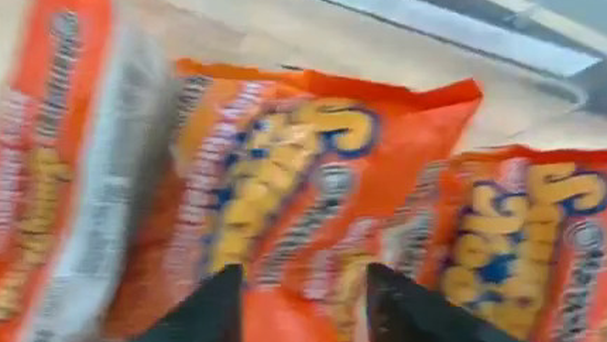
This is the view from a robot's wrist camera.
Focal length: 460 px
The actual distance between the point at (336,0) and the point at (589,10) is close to 6 inches.
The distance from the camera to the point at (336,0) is 10 inches.
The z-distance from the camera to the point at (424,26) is 10 inches.
